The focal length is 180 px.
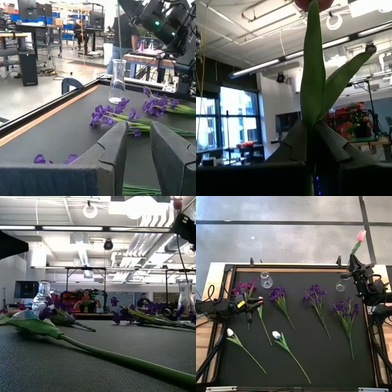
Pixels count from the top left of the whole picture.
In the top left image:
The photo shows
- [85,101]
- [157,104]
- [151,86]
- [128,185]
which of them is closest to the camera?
[128,185]

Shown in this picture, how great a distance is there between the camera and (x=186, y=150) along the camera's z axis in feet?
0.210

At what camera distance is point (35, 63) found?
350.8cm

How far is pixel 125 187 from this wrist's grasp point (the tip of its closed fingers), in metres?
0.202

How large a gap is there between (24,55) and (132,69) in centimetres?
235.4

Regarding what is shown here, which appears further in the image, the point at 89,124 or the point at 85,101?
the point at 85,101

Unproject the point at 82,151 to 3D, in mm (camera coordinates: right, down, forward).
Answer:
(-31, 112, 381)

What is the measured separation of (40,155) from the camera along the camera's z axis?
28.8cm

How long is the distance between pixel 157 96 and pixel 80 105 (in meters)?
0.273

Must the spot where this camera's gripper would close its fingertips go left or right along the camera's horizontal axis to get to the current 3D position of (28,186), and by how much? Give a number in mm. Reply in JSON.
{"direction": "left", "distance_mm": 40}

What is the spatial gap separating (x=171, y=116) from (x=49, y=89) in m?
3.042

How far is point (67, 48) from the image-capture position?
5.590m

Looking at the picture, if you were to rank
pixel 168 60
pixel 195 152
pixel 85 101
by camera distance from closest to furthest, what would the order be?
1. pixel 195 152
2. pixel 85 101
3. pixel 168 60

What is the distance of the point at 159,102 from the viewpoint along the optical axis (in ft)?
1.724

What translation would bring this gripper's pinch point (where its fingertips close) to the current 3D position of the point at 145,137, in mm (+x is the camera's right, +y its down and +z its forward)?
(91, 78, 319)

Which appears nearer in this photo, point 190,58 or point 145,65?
point 190,58

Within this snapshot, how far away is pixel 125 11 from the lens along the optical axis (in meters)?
0.488

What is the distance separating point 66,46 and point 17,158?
18.216 ft

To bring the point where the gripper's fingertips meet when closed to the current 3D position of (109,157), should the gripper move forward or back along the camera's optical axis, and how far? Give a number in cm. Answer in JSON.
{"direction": "back", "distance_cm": 4.3}

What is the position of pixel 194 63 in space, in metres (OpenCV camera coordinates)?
(0.342, -0.122, 0.585)

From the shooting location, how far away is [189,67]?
1.924 ft

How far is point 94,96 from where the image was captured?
26.70 inches

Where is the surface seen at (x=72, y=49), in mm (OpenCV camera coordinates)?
(-761, -1470, 5566)

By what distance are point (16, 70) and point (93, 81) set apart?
4.058m

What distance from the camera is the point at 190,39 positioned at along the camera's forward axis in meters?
0.561

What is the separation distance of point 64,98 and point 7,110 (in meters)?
2.218

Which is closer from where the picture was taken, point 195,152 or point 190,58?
point 195,152
